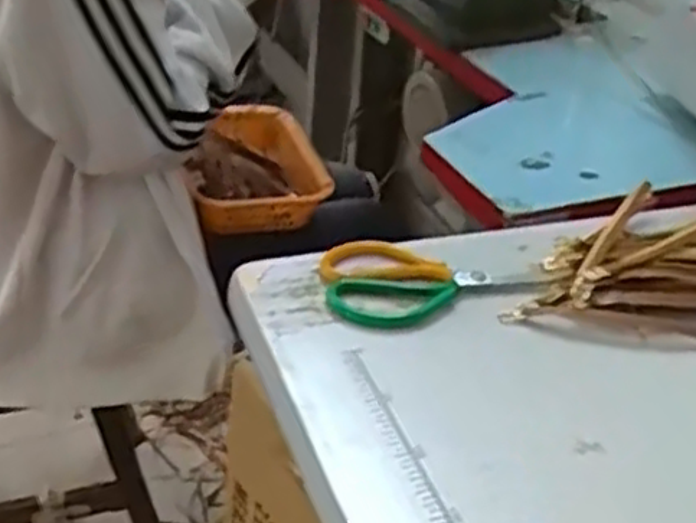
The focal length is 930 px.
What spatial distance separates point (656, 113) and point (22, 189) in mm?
730

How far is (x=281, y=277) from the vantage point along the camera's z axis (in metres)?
0.733

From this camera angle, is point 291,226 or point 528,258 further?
point 291,226

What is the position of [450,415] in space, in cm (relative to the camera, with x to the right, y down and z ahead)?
(6.6, 10.1, 62.5)

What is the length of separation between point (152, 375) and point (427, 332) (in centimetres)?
46.7

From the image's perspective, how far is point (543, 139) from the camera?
104.1 centimetres

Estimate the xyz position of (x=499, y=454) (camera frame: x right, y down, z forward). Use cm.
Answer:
(9.4, 12.1, 60.2)

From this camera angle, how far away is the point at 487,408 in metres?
0.631

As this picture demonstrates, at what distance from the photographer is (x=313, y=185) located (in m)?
1.165

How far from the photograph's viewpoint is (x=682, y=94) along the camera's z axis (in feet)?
3.354

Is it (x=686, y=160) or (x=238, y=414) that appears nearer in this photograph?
(x=238, y=414)

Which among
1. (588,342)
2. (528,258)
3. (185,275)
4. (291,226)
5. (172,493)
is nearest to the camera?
(588,342)

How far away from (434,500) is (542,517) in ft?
0.229

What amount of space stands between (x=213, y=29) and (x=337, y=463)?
2.074 feet

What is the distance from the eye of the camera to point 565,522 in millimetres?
581

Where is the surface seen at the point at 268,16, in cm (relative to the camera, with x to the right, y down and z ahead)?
(-19.1, -59.1, 219.7)

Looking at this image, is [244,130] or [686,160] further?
[244,130]

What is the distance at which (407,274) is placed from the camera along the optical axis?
73.4 cm

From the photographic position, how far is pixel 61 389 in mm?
1049

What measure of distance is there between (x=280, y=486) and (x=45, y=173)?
0.403m

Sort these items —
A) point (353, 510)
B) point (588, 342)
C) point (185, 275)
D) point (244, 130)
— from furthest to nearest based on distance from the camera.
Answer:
point (244, 130) → point (185, 275) → point (588, 342) → point (353, 510)

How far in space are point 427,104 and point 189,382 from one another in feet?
1.774

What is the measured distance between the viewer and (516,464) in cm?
59.6
